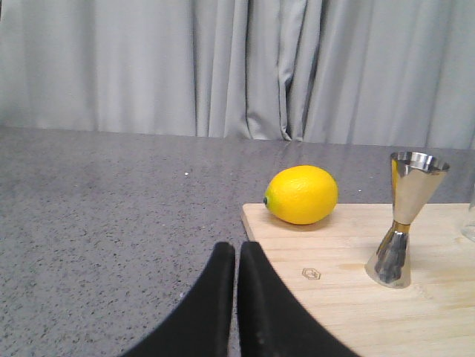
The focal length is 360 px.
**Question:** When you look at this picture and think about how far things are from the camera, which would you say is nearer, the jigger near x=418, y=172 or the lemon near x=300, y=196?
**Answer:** the jigger

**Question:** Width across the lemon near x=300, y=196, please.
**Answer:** 0.080 meters

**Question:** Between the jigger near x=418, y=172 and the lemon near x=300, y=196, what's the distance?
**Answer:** 0.123 meters

